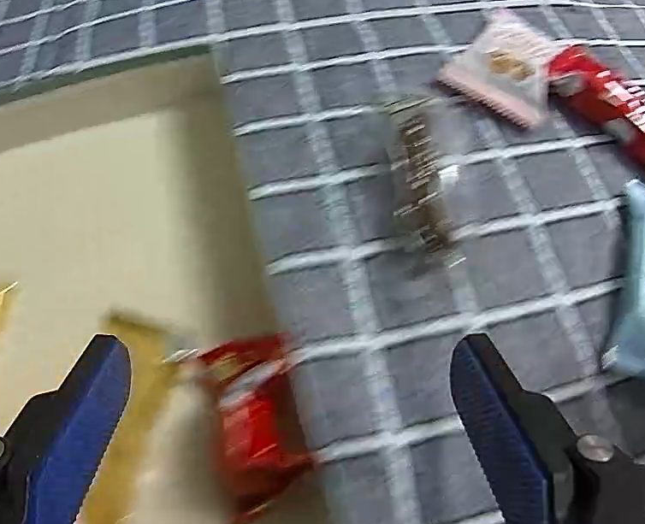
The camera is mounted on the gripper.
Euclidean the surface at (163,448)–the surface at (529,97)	23.0 centimetres.
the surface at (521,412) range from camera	8.7 centimetres.
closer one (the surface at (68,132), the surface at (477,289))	The surface at (477,289).
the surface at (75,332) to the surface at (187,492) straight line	7.9 centimetres.
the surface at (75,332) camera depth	19.6 centimetres.
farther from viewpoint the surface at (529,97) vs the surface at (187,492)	The surface at (529,97).
